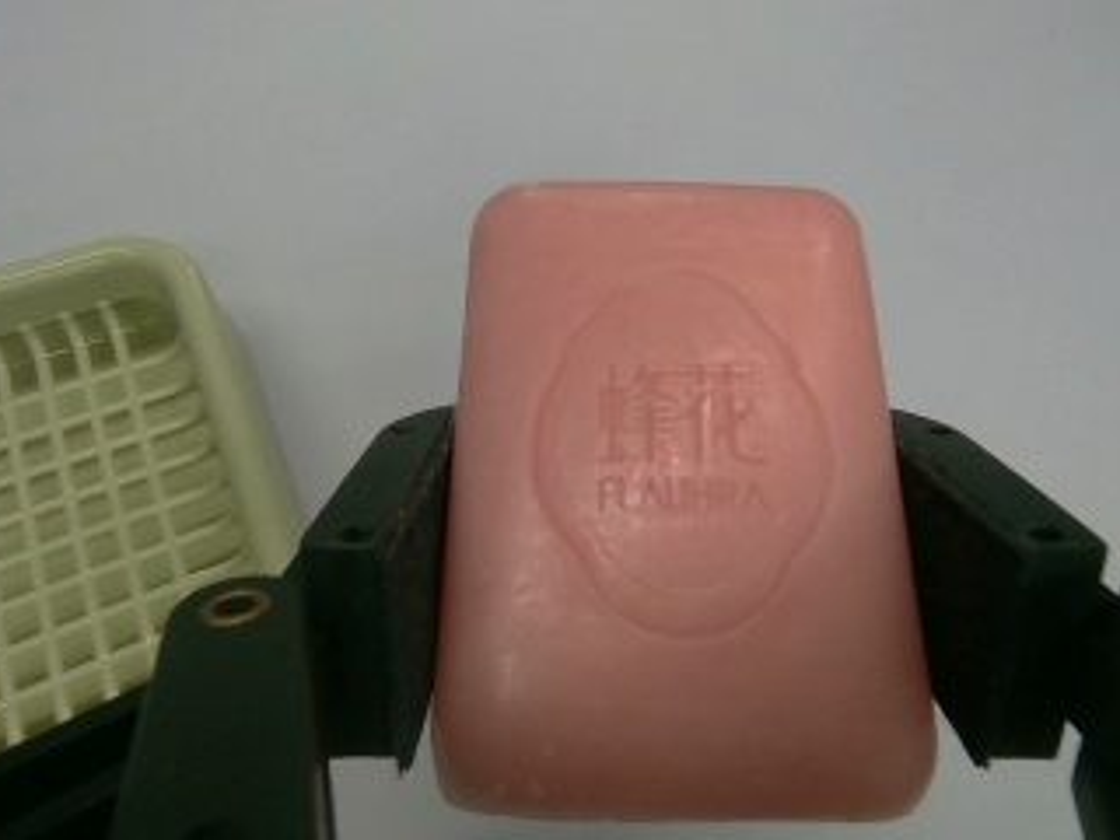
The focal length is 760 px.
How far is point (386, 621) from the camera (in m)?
0.07
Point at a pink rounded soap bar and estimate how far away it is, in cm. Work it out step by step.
Location: (680, 509)
Opposite edges: (453, 502), (897, 502)
Size in the image = 897 − 453 = 444 px
Real size ≈ 4.5 cm
Depth = focal length × real size / size in the image = 760 × 4.5 / 444 = 7.7 cm
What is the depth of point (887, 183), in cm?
26.1
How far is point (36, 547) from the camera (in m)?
0.17
